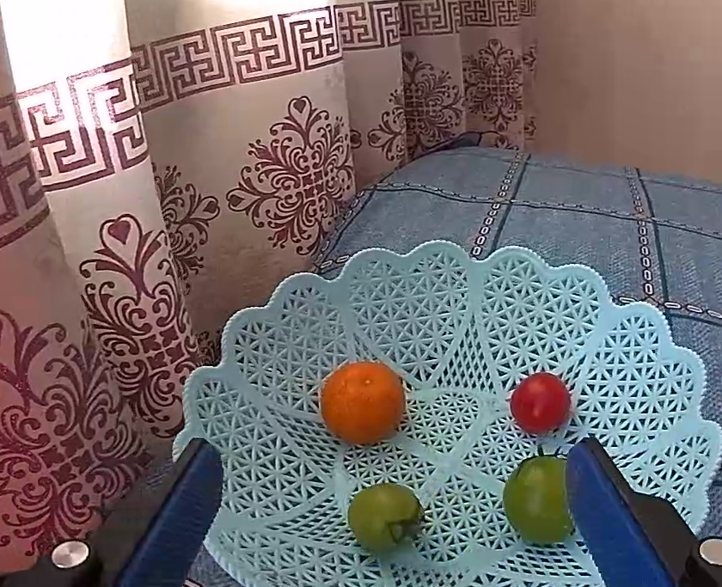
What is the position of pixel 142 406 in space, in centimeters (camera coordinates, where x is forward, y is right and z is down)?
(27.2, -12.2, 6.2)

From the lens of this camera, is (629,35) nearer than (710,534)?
No

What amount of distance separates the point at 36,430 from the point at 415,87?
568 millimetres

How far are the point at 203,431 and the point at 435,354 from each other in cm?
13.0

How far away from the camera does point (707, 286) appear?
313 mm

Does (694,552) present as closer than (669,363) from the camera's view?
Yes

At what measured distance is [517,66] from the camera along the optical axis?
0.73 m

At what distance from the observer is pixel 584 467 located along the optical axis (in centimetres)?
9.9

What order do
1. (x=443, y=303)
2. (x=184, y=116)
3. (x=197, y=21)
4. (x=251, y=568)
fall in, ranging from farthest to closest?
(x=184, y=116) → (x=197, y=21) → (x=443, y=303) → (x=251, y=568)

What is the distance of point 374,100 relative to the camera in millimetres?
509

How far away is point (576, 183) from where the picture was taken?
0.48 meters

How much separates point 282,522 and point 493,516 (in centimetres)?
8.6

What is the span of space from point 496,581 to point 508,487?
0.04m

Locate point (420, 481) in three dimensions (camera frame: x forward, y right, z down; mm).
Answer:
(219, 25, 82)

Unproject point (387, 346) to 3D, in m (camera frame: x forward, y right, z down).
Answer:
(0.278, 0.014, 0.028)

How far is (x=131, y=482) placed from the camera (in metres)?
0.23

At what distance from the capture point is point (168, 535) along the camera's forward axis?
8.3cm

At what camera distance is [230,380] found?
0.747ft

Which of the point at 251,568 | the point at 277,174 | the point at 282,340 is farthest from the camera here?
the point at 277,174

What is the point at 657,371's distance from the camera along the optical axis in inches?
8.13

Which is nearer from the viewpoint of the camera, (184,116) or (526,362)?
(526,362)

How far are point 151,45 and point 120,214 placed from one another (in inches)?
6.98

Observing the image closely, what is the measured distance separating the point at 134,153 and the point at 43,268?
0.07 m
